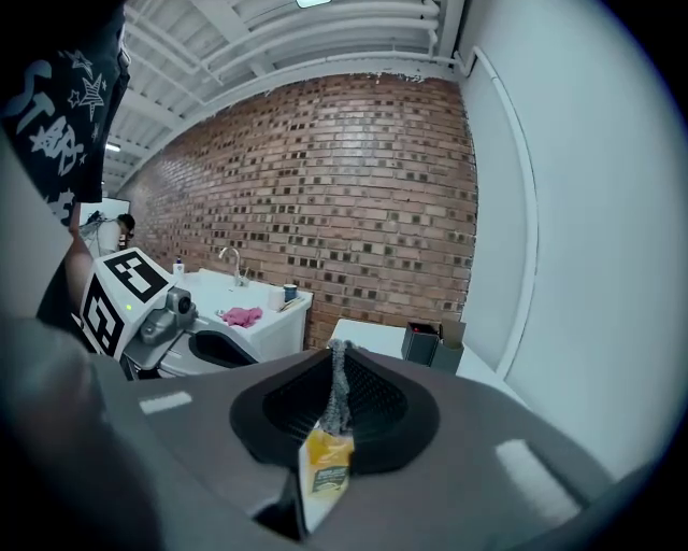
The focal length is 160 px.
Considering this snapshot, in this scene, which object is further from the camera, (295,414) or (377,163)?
(377,163)

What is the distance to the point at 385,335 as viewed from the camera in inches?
25.24

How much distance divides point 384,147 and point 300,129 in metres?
0.550

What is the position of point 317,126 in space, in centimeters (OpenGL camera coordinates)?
(-15.2, 88.2, -79.6)

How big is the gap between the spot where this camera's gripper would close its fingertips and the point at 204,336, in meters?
0.139

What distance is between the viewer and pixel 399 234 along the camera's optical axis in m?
0.764

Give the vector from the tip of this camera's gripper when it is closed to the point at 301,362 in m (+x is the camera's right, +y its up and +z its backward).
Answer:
(-0.016, 0.002, 0.025)

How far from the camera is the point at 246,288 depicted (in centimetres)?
87.9

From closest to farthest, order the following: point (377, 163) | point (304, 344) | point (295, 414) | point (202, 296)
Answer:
point (295, 414) → point (202, 296) → point (377, 163) → point (304, 344)

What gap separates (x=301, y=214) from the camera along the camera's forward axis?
0.858m

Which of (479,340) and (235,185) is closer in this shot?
(479,340)

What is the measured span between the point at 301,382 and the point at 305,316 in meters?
0.875

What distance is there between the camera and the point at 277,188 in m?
0.877

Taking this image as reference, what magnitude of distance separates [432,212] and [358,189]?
0.393 meters

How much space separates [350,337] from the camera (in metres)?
0.595

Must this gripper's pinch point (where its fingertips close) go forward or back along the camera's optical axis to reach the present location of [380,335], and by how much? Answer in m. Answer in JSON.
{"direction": "forward", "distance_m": 0.528}

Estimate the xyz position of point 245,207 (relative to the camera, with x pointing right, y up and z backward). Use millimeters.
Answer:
(-636, 413, -934)

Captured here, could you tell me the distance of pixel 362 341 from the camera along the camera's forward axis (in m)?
0.571

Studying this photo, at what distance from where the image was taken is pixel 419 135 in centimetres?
68.7

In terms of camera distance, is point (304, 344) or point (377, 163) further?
point (304, 344)

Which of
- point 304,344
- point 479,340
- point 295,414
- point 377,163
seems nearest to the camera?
point 295,414

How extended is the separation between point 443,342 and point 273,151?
131.9 cm

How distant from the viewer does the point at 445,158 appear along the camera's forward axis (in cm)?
67.4

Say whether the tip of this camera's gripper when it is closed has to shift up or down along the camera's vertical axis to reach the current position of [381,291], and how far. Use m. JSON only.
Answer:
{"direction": "down", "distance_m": 0.054}

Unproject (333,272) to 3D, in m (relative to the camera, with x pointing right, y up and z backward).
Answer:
(-0.046, -0.015, -0.845)

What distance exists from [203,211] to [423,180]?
1559 mm

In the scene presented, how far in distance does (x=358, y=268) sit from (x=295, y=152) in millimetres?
800
